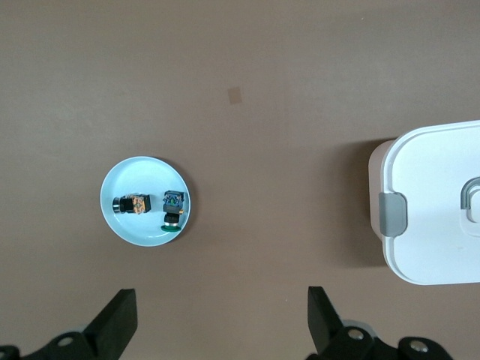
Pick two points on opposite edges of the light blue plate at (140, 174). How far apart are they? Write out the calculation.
Real size ≈ 18.2 cm
Opposite edges: (114, 231), (175, 170)
Apparent size = sqrt((175 - 114)^2 + (231 - 170)^2) = 86 px
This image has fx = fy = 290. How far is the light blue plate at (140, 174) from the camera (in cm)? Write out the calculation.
Depth = focal length * real size / apparent size = 290 * 18.2 / 86 = 61.4 cm
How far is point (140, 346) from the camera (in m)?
0.66
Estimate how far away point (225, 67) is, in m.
0.54
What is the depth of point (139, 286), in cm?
63.2
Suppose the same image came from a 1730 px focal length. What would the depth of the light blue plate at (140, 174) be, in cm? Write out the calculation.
Depth = focal length * real size / apparent size = 1730 * 18.2 / 86 = 366.1 cm
